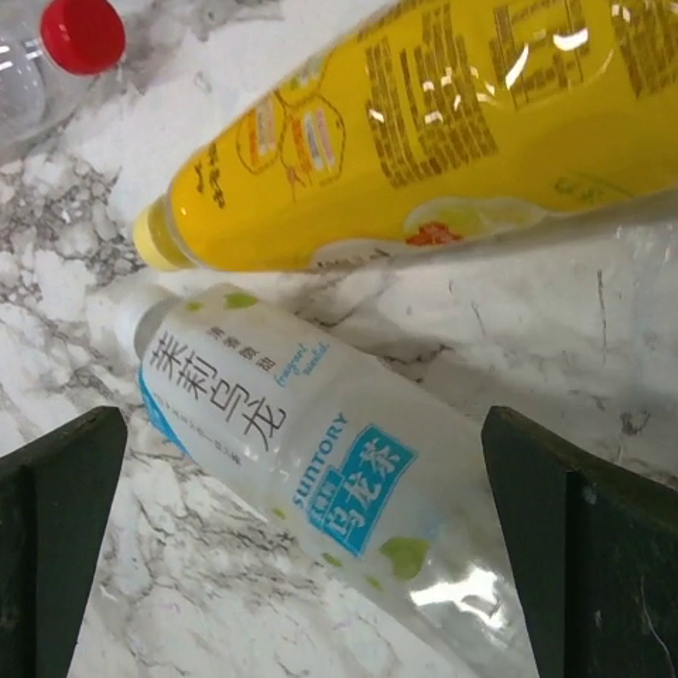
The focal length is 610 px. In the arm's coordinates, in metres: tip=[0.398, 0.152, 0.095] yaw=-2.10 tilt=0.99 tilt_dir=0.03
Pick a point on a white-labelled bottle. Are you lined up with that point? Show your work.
White-labelled bottle: at (318, 452)
Spot straight below the gripper: (357, 404)
Offset right in the image ≈ -0.005 m
Offset up in the image ≈ -0.012 m
Image right, in the arm's axes = (cos(yaw), sin(yaw)) = (cos(-2.10), sin(-2.10)) = (-0.505, -0.863)
Image up, in the arm's axes = (-sin(yaw), cos(yaw)) = (0.863, -0.505)
Move = offset right · image right + offset up · image up = -0.005 · (-0.505, -0.863) + (-0.012) · (0.863, -0.505) = (-0.008, 0.010) m
New position = tip + move = (0.398, 0.152) + (-0.008, 0.010) = (0.390, 0.162) m
Distance to move = √((-0.008)² + 0.010²) = 0.013 m
Lined up (within 0.02 m)? 0.013 < 0.02, so yes
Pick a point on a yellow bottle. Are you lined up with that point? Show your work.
Yellow bottle: at (473, 127)
Spot straight below the gripper: (357, 404)
Offset right in the image ≈ 0.040 m
Offset up in the image ≈ 0.065 m
Image right, in the arm's axes = (cos(yaw), sin(yaw)) = (cos(-2.10), sin(-2.10)) = (-0.505, -0.863)
Image up, in the arm's axes = (-sin(yaw), cos(yaw)) = (0.863, -0.505)
Move = offset right · image right + offset up · image up = 0.040 · (-0.505, -0.863) + 0.065 · (0.863, -0.505) = (0.036, -0.067) m
New position = tip + move = (0.398, 0.152) + (0.036, -0.067) = (0.434, 0.085) m
Distance to move = √(0.036² + (-0.067)²) = 0.076 m
Lined up (within 0.02 m)? 0.076 ≥ 0.02, so no
